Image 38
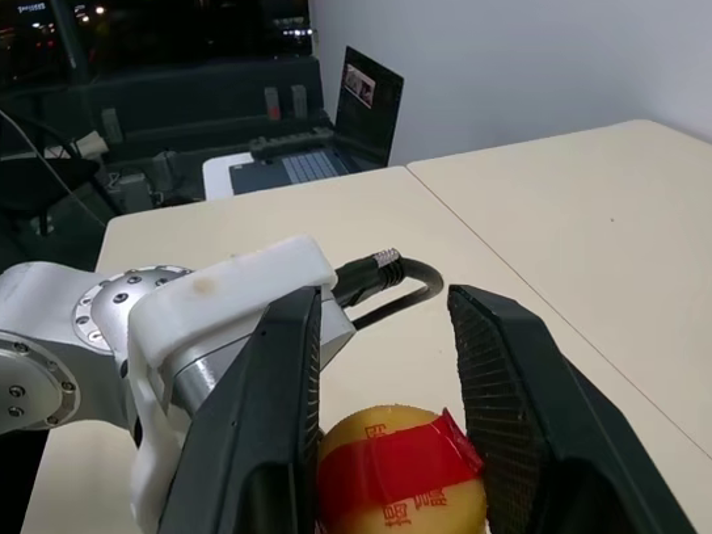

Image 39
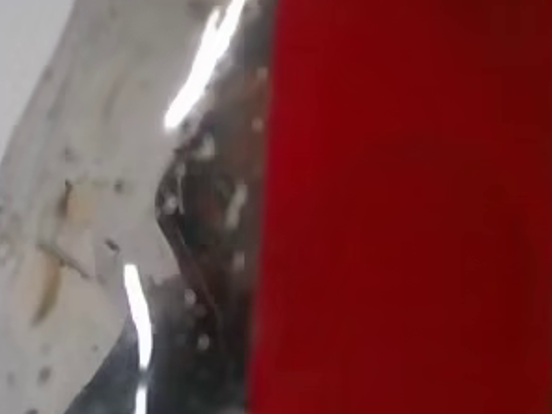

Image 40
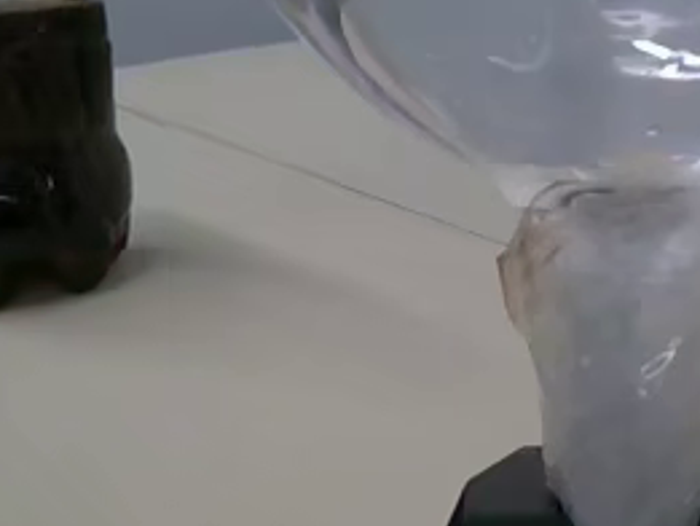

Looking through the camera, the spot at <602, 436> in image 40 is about 0.075 m away.
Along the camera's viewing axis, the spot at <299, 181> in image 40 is 0.466 m out.
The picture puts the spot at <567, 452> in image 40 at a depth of 0.077 m.
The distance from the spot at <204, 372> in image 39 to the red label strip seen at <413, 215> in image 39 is 0.087 m.
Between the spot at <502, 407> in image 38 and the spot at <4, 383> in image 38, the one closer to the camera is the spot at <502, 407> in image 38.
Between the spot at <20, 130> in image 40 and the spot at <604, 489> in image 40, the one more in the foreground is the spot at <604, 489> in image 40.
